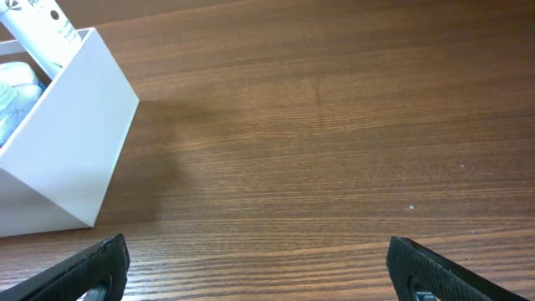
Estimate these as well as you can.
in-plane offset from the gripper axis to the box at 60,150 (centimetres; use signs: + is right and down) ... (-17.2, 2.3)
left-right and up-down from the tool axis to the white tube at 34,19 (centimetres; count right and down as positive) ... (-20.0, -7.7)
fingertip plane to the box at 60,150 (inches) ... 5.2
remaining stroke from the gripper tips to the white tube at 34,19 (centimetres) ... 18.4
